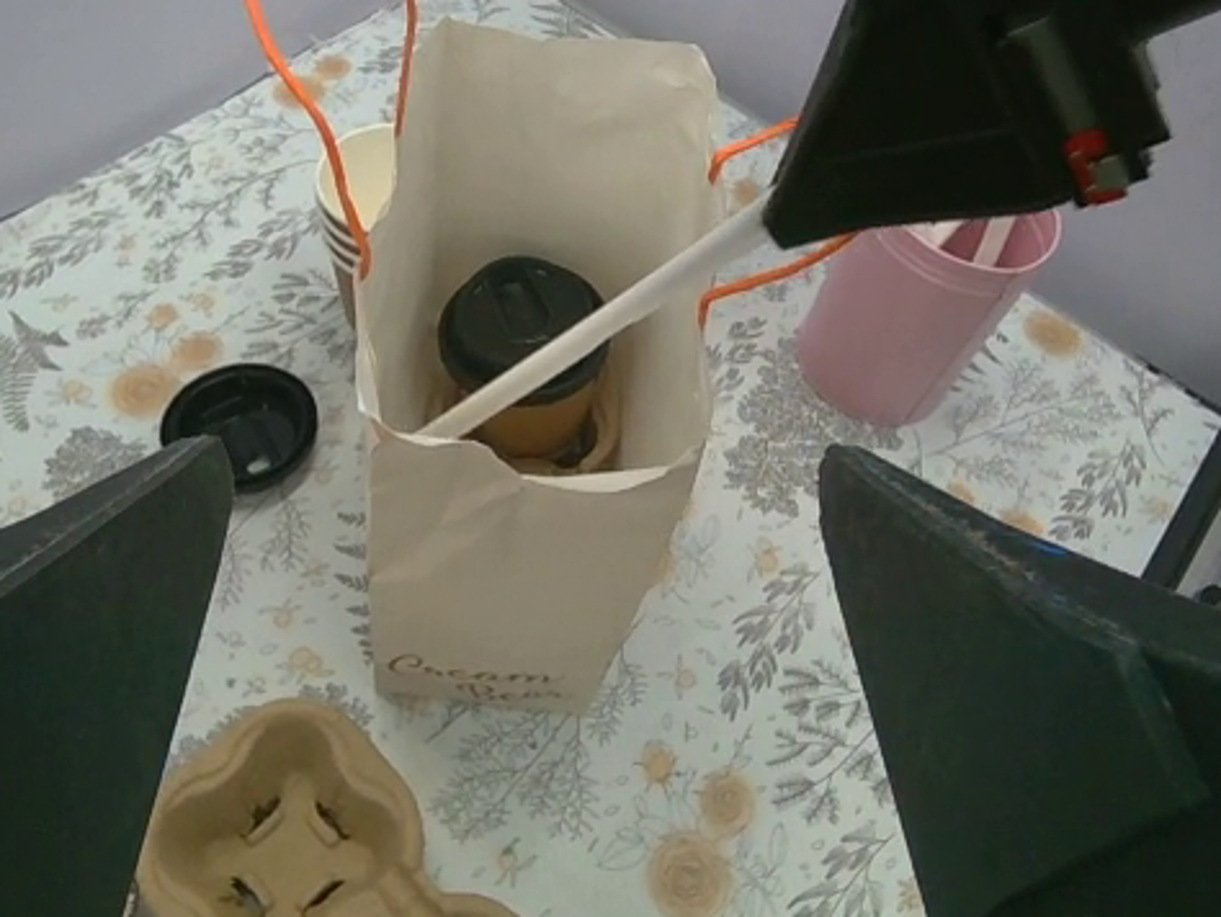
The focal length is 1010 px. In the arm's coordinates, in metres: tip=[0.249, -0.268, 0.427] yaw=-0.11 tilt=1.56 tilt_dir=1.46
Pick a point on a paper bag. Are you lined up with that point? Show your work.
Paper bag: at (560, 153)
Spot straight below the gripper: (429, 911)
Gap right in the image ≈ 0.037 m
Gap up in the image ≈ 0.297 m
Image right, in the arm's axes = (cos(yaw), sin(yaw)) = (cos(-0.11), sin(-0.11)) = (0.994, -0.110)
Image up, in the arm's axes = (-sin(yaw), cos(yaw)) = (0.110, 0.994)
Move = gap right × image right + gap up × image up = 0.037 × (0.994, -0.110) + 0.297 × (0.110, 0.994) = (0.069, 0.291) m
Goal = tip + move = (0.249, -0.268) + (0.069, 0.291) = (0.318, 0.023) m
Distance to move = √(0.069² + 0.291²) = 0.299 m
Lined up (within 0.02 m)? 0.299 ≥ 0.02, so no
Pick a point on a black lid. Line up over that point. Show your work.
Black lid: at (513, 307)
Spot straight below the gripper: (429, 911)
Gap right in the image ≈ 0.022 m
Gap up in the image ≈ 0.262 m
Image right, in the arm's axes = (cos(yaw), sin(yaw)) = (cos(-0.11), sin(-0.11)) = (0.994, -0.110)
Image up, in the arm's axes = (-sin(yaw), cos(yaw)) = (0.110, 0.994)
Move = gap right × image right + gap up × image up = 0.022 × (0.994, -0.110) + 0.262 × (0.110, 0.994) = (0.051, 0.258) m
Goal = tip + move = (0.249, -0.268) + (0.051, 0.258) = (0.300, -0.010) m
Distance to move = √(0.051² + 0.258²) = 0.263 m
Lined up before moving (within 0.02 m)? 0.263 ≥ 0.02, so no
